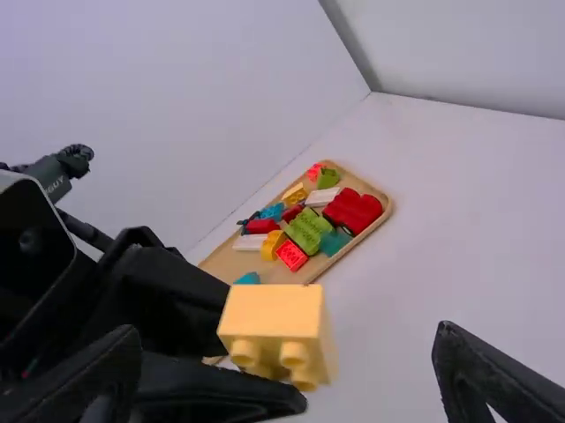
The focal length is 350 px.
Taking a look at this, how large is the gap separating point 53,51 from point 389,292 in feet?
2.175

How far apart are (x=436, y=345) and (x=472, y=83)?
1.860 feet

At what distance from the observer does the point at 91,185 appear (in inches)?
27.07

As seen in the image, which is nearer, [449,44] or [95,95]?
[449,44]

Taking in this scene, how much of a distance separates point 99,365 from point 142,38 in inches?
27.05

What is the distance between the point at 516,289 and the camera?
312mm

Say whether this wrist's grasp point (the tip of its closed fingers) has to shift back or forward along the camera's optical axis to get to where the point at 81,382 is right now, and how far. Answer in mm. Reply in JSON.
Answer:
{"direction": "back", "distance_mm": 25}

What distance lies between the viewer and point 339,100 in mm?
795

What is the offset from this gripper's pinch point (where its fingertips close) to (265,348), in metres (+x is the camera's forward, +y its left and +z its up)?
(0.012, 0.006, -0.006)

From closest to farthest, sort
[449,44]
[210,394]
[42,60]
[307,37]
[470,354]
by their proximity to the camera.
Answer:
[470,354], [210,394], [449,44], [42,60], [307,37]

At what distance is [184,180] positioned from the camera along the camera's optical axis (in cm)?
74.5

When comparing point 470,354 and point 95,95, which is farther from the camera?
point 95,95

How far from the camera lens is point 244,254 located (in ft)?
2.139

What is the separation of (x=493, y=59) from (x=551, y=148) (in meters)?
0.158

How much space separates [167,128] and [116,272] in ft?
1.982

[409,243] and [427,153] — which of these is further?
[427,153]

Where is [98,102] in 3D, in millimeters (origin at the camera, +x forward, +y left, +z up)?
(638, 344, 210)

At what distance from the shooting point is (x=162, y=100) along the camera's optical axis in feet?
2.207

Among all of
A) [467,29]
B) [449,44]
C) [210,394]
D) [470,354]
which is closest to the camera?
[470,354]

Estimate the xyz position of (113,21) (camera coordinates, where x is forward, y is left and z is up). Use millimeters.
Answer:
(599, 298, 340)

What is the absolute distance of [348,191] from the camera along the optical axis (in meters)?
0.529

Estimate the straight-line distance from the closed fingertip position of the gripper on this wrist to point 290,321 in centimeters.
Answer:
1.1

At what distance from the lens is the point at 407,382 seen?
0.314m

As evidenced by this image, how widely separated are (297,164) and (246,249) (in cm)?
25.3

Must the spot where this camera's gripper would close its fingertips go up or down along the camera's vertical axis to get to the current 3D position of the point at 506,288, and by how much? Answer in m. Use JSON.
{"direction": "down", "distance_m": 0.033}

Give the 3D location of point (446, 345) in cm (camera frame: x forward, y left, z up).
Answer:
(8.8, -4.1, -3.3)

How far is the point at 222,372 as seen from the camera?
115 mm
